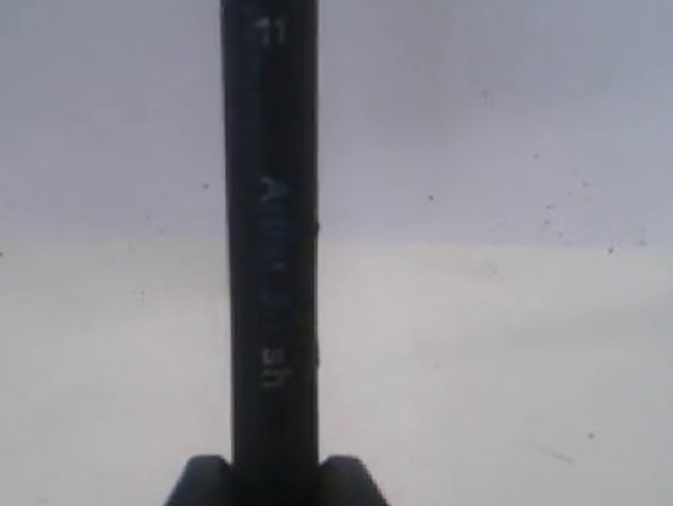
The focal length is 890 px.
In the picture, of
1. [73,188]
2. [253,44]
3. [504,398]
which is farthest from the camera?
[504,398]

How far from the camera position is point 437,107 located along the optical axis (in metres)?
0.158

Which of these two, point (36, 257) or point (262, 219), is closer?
point (262, 219)

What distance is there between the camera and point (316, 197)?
0.157m

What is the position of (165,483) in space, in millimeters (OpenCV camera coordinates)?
(-34, 46, 174)

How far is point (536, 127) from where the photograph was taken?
0.162m

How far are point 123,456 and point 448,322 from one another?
0.224 ft

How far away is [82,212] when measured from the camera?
0.156 metres

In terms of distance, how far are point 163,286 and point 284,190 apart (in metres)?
0.065

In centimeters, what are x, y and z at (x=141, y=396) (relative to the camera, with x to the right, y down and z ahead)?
(-3.7, 2.8, 16.7)

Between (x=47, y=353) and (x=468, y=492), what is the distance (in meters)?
0.089

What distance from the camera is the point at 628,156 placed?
0.165 m

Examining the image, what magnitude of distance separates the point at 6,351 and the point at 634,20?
126 millimetres

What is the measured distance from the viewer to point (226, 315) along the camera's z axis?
0.540ft

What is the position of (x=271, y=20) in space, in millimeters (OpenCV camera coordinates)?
(-7, -26, 102)

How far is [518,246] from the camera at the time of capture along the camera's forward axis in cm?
16.8

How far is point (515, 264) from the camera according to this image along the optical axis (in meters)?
0.169

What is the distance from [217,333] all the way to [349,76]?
53 mm

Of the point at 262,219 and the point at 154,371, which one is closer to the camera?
the point at 262,219

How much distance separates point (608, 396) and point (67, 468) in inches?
4.23

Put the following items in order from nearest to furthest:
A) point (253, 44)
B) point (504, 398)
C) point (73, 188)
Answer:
point (253, 44) < point (73, 188) < point (504, 398)

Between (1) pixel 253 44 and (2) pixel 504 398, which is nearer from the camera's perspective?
(1) pixel 253 44

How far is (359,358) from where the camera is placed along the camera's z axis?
0.171 meters
